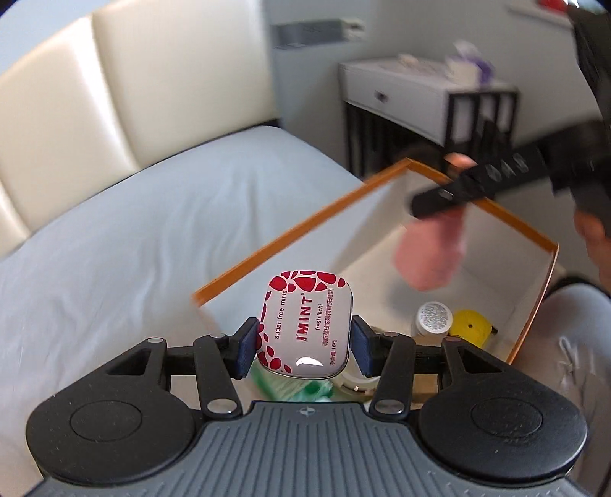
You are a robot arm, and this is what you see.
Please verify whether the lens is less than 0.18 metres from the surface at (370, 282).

no

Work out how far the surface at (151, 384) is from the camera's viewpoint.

~0.063 metres

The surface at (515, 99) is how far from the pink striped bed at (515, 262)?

No pink striped bed in view, so I can't say.

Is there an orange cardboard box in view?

yes

